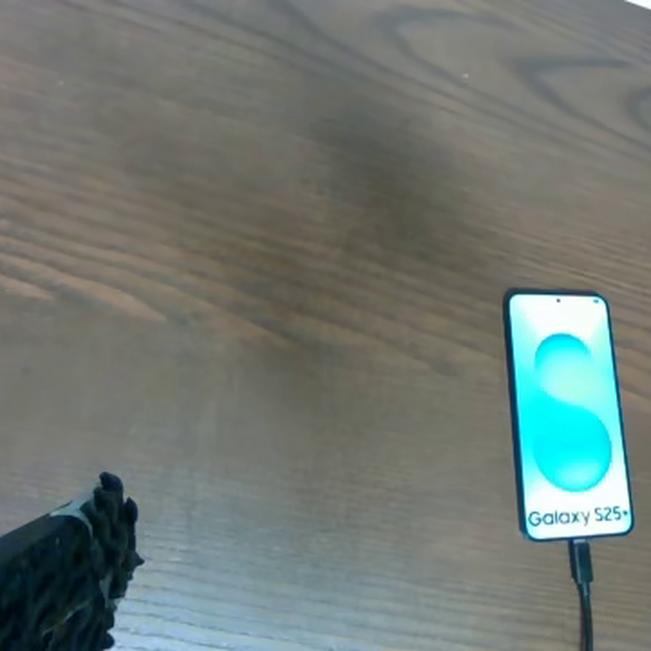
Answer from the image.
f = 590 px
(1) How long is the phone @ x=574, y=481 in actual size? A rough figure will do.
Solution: It comes to about 0.16 meters.
